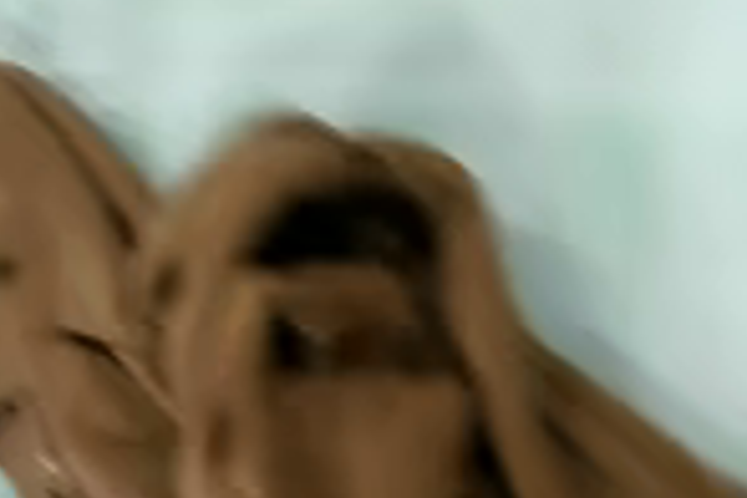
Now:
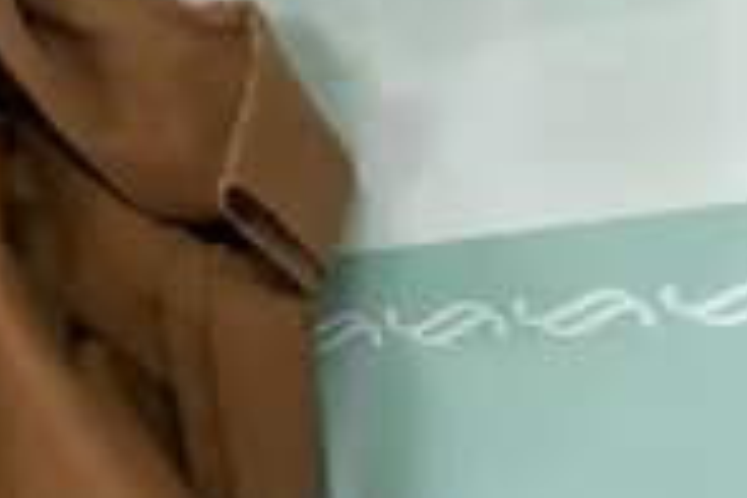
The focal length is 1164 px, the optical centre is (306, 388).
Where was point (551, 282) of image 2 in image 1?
out of view
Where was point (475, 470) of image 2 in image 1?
out of view
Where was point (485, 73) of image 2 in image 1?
out of view
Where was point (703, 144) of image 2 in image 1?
out of view
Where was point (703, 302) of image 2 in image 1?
out of view
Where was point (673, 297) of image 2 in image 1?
out of view
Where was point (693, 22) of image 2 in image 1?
out of view
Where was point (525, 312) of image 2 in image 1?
out of view
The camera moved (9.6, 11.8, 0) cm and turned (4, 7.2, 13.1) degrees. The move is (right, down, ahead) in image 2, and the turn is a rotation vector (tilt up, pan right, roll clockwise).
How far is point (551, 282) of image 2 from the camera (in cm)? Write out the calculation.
In image 1: out of view, so can't triangulate
Depth by eye ≈ 25.7 cm
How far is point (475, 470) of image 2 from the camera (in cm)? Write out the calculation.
In image 1: out of view, so can't triangulate
Depth by eye ≈ 28.2 cm
